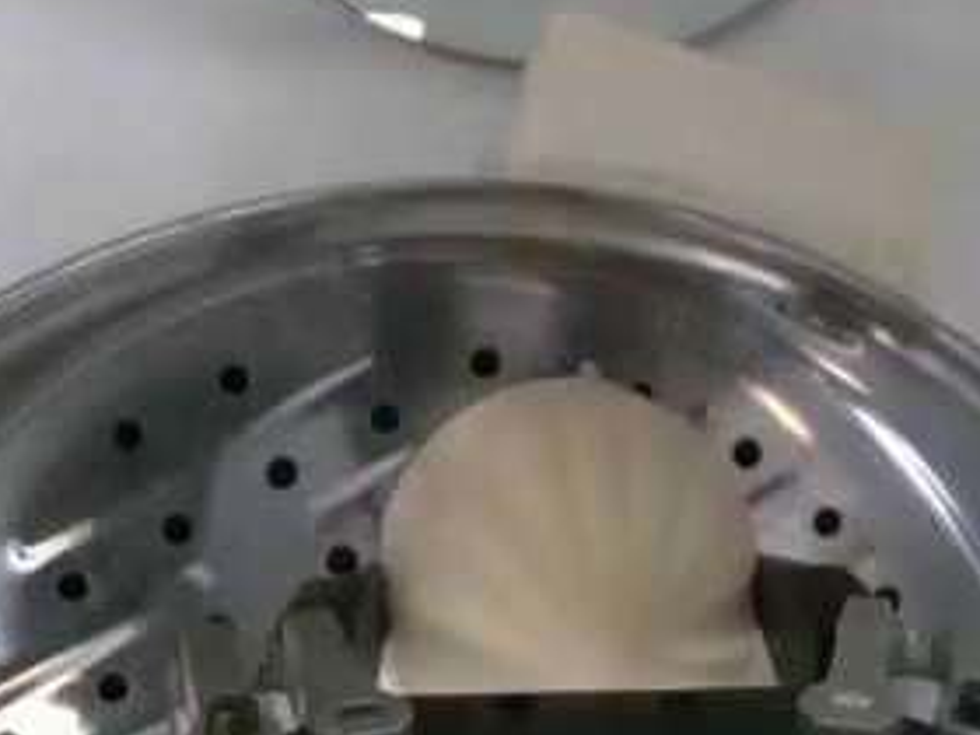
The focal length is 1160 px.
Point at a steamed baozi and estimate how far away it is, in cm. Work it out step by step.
Position in the image: (572, 537)
Endpoints: (379, 536), (753, 526)
Size in the image = sqrt((753 - 379)**2 + (536 - 526)**2) = 374 px
Actual size ~ 7.8 cm
Depth = focal length * actual size / size in the image = 1160 * 7.8 / 374 = 24.2 cm
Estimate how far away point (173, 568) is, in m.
0.25
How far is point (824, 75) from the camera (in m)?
0.42
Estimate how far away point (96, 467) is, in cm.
24.3
